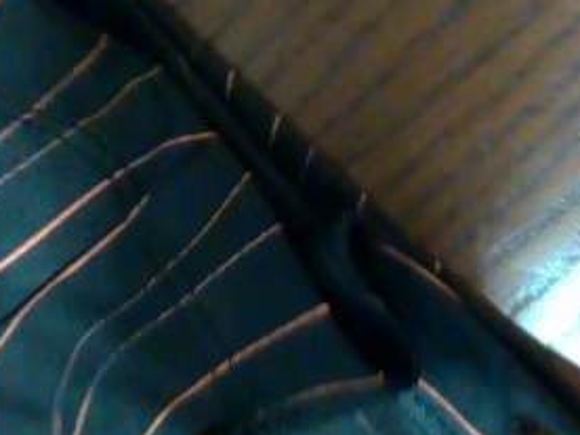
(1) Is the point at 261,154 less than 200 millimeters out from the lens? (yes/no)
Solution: yes
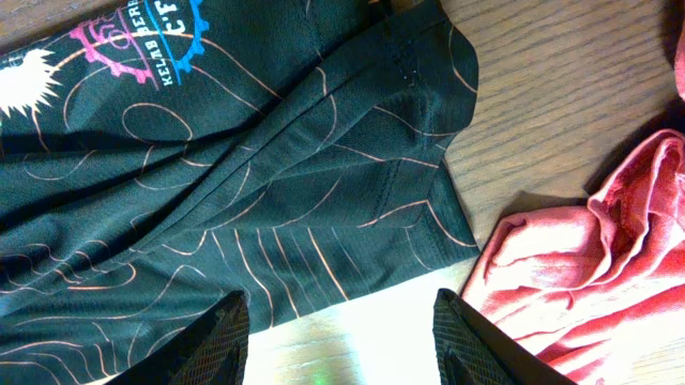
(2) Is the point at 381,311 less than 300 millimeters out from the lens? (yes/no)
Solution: yes
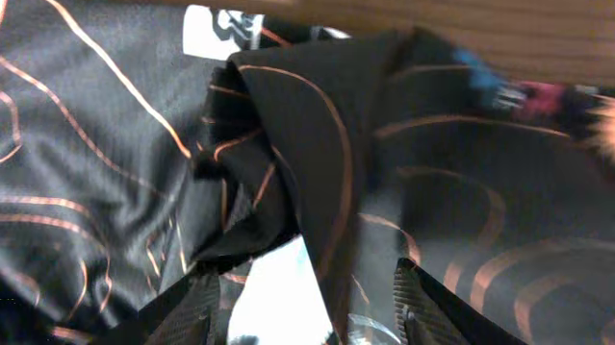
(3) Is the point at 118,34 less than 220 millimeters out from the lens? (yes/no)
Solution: yes
